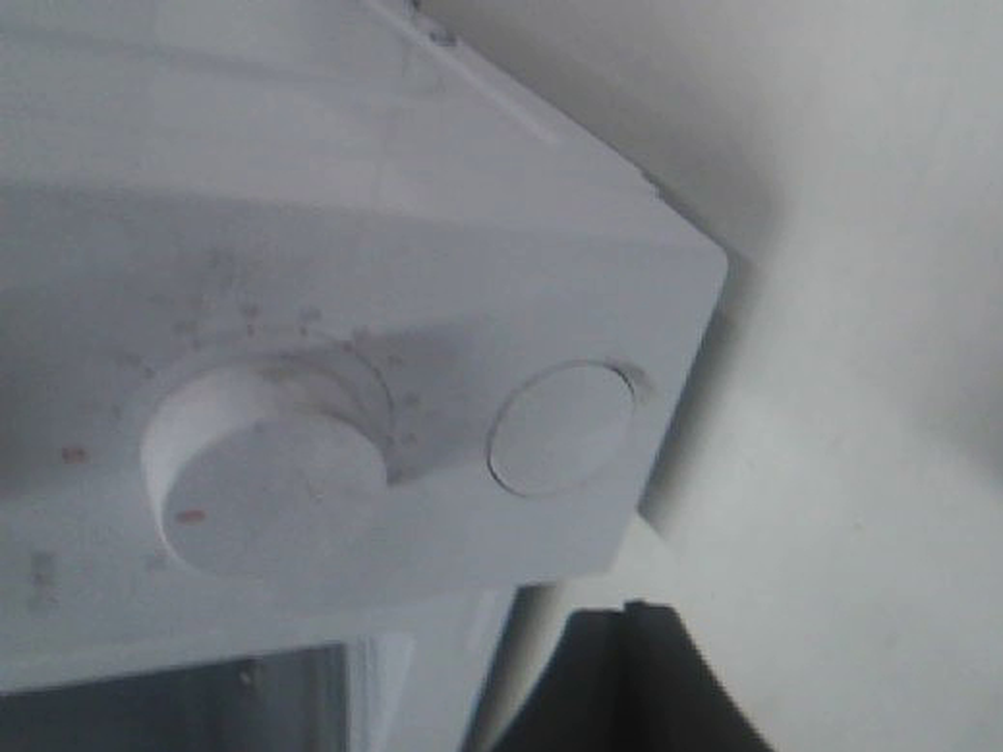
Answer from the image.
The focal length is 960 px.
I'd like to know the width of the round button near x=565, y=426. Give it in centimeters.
It's about 3.5 cm across.

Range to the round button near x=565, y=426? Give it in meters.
Around 0.207 m.

